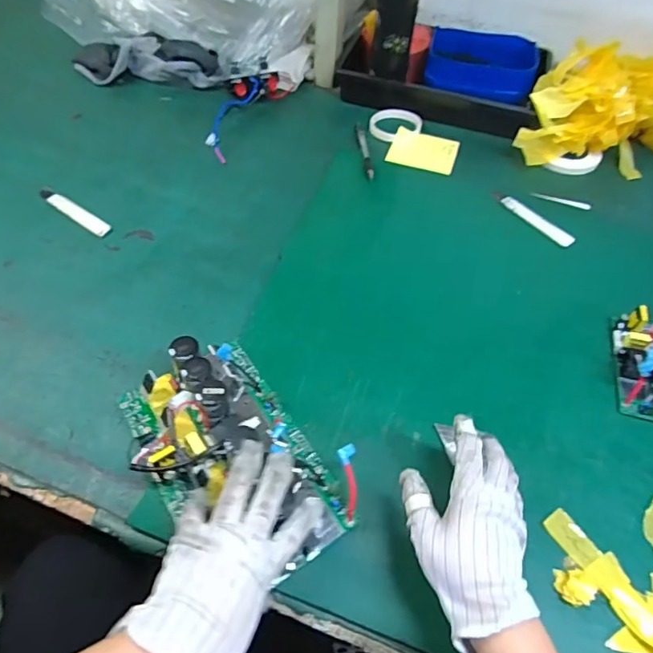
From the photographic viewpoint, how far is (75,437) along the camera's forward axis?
1.692 ft

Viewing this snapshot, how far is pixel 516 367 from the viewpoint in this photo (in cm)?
57.1

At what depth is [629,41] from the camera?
87.4 cm

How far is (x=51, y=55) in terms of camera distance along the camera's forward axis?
0.94 m

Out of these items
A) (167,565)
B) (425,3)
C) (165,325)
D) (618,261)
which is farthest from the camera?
(425,3)

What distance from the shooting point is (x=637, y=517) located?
490 millimetres

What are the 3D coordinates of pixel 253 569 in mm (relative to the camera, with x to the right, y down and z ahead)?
(-54, 178, 380)

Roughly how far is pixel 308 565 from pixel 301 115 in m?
0.72

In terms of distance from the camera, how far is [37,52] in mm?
947

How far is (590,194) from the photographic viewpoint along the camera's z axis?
78.2 cm

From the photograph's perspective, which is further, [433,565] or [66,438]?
[66,438]

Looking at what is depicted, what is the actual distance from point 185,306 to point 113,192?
0.25 meters

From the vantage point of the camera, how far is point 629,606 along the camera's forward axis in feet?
1.42

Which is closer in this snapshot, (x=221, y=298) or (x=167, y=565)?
(x=167, y=565)

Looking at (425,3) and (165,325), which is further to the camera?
(425,3)

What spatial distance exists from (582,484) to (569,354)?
0.493ft

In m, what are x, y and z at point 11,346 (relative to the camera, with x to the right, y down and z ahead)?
(-0.357, 0.022, 0.579)

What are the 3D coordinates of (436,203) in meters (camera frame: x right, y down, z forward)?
(0.167, -0.187, 0.743)

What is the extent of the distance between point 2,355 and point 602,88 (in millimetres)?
920

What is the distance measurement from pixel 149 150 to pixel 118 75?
9.11 inches

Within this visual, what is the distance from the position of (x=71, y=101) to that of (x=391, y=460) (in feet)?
2.66

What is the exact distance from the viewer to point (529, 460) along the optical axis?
517 mm

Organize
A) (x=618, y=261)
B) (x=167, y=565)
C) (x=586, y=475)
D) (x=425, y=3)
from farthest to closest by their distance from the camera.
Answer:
1. (x=425, y=3)
2. (x=618, y=261)
3. (x=586, y=475)
4. (x=167, y=565)
